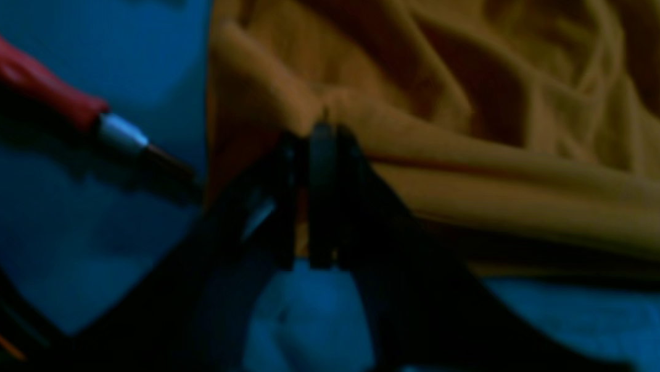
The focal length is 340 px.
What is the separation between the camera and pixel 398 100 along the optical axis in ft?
0.588

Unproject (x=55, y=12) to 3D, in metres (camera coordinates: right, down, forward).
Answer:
(-0.124, -0.079, 0.144)

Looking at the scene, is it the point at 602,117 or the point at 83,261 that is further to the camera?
the point at 602,117

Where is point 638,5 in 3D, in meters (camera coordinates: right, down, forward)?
(0.195, -0.114, 0.214)

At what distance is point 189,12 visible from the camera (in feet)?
0.525

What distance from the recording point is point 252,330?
0.519 feet

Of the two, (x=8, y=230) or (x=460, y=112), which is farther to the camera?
(x=460, y=112)

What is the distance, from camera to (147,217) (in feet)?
0.490

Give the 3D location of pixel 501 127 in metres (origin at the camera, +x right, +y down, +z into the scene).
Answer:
(0.096, -0.033, 0.192)

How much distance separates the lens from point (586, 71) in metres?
0.207

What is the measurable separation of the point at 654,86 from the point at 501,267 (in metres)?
0.167

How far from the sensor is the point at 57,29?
0.472 feet

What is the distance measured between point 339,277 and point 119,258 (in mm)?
102

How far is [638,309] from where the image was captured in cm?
22.2

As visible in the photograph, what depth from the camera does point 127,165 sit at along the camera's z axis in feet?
0.488

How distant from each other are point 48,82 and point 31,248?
0.229 feet

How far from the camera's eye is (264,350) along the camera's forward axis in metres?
0.159

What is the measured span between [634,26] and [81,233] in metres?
0.338

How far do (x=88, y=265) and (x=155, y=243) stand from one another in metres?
0.028

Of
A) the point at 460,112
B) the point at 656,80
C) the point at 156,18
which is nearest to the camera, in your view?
the point at 156,18

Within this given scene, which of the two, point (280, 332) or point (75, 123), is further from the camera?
point (280, 332)

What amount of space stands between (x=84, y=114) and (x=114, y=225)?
0.162 feet

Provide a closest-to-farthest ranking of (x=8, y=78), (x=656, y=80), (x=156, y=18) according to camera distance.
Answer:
(x=8, y=78) → (x=156, y=18) → (x=656, y=80)
